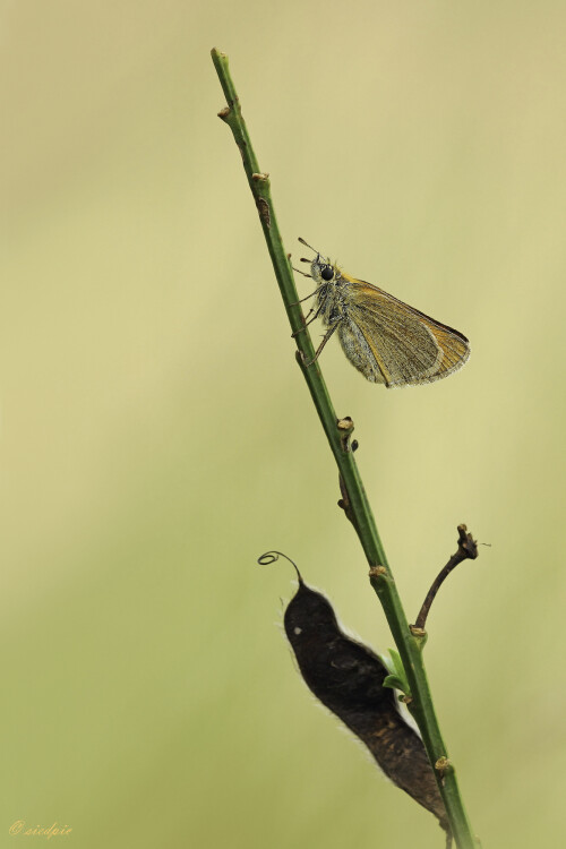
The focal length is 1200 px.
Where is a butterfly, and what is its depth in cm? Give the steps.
Location: (382, 329)
Edges: (296, 268), (452, 372)
Span in pixels = sqrt((452 - 296)^2 + (372 - 268)^2) = 187 px
Real span: about 2.0 cm
Depth = focal length * real span / span in pixels = 1200 * 2.0 / 187 = 12.8 cm
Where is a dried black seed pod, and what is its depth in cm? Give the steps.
Location: (359, 695)
Edges: (293, 564), (447, 833)
Span in pixels = sqrt((447 - 293)^2 + (833 - 564)^2) = 310 px
Real span: about 2.7 cm
Depth = focal length * real span / span in pixels = 1200 * 2.7 / 310 = 10.5 cm
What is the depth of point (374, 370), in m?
0.13
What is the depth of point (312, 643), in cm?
10.4
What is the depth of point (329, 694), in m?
0.10
